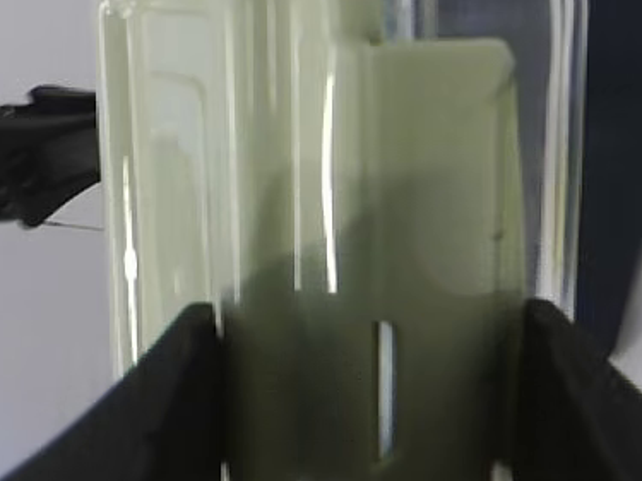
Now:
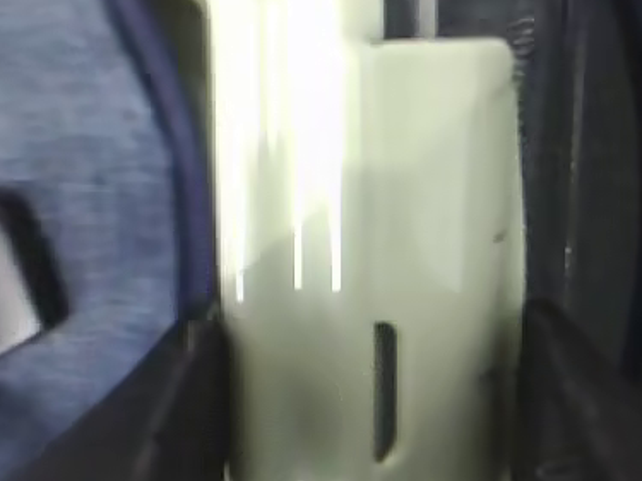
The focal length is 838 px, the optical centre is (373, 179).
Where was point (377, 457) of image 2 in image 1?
moved
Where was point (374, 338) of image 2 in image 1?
moved
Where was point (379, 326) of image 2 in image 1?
moved
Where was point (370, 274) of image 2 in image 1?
moved
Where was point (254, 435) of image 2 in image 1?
moved
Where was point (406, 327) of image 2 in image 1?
moved
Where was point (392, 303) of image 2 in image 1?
moved
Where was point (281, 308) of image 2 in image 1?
moved
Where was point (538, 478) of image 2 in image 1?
on the gripper
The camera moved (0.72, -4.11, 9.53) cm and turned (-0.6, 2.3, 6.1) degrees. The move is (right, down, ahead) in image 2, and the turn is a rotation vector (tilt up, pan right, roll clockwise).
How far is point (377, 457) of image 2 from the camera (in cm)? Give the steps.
In image 1: it moved, so can't triangulate
Estimated depth ≈ 10.2 cm
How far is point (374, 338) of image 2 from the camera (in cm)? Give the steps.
In image 1: it moved, so can't triangulate
Estimated depth ≈ 9.9 cm
